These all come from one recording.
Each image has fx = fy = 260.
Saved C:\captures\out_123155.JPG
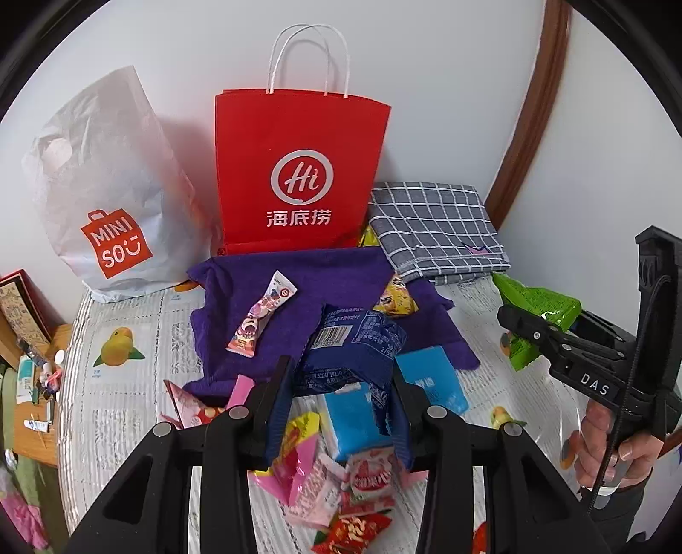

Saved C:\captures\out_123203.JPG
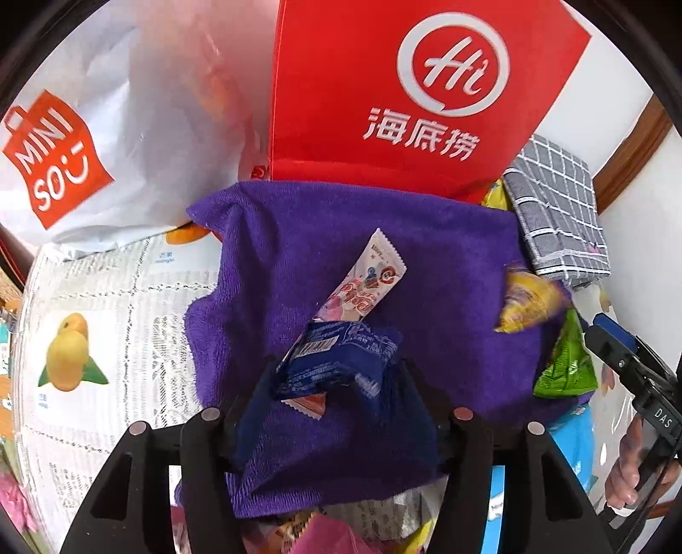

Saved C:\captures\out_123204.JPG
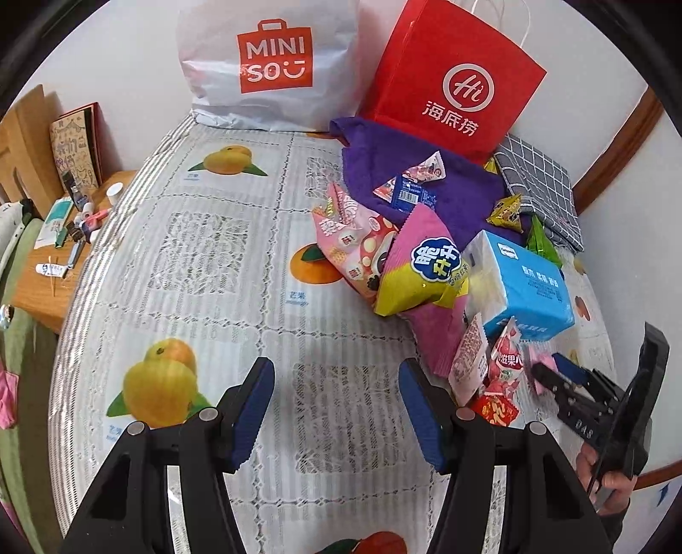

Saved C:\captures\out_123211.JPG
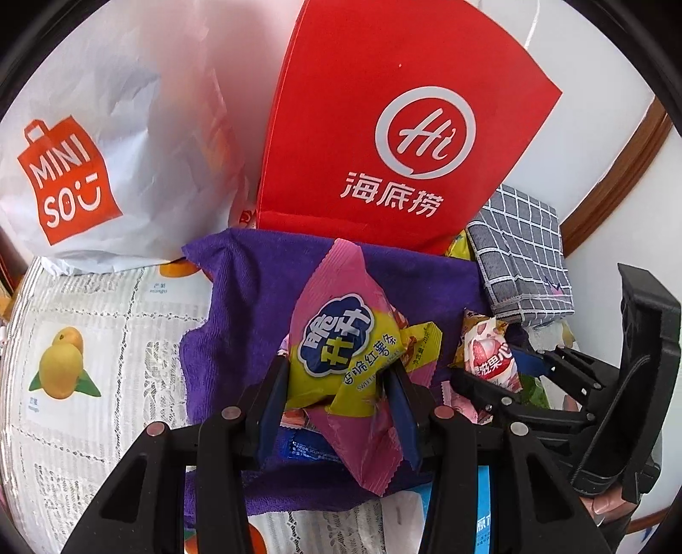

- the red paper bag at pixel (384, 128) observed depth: 0.16 m
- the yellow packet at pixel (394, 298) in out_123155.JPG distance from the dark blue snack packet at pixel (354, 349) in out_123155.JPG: 0.26 m
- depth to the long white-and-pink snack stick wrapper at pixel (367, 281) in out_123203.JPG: 0.16 m
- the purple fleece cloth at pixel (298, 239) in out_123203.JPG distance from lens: 0.19 m
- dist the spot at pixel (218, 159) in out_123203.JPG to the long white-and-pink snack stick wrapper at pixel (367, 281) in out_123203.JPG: 0.14 m
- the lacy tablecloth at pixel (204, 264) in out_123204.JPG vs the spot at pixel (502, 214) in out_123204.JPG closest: the lacy tablecloth at pixel (204, 264) in out_123204.JPG
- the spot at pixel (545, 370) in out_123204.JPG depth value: 0.19 m
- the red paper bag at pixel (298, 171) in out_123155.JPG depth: 0.31 m
